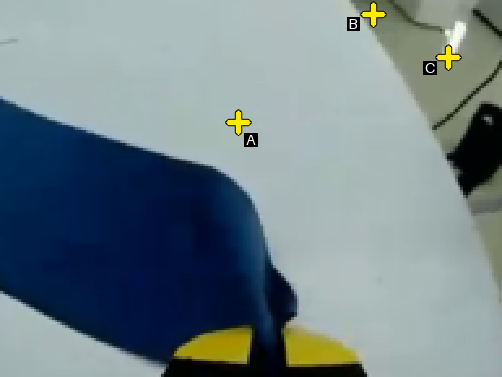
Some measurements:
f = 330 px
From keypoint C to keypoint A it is 2396 millimeters.
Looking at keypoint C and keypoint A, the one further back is keypoint C.
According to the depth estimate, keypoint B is 2212 millimeters from the camera.
